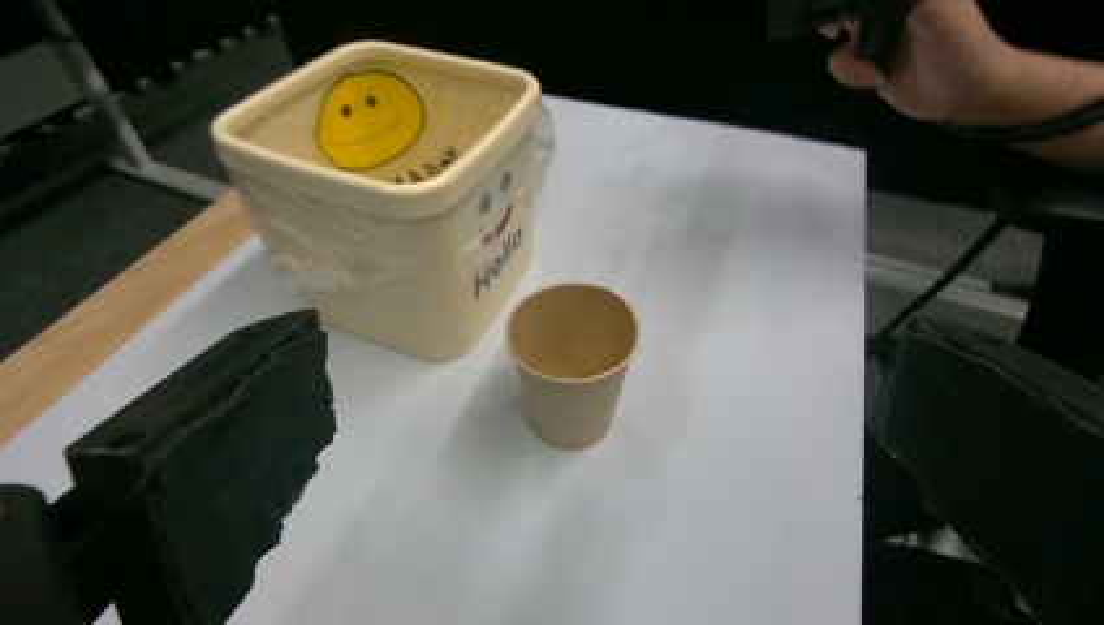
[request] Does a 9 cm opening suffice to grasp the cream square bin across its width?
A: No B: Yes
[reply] A
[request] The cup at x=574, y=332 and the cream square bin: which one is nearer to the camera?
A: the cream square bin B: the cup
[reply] A
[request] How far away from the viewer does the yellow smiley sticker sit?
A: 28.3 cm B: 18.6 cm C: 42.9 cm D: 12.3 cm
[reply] C
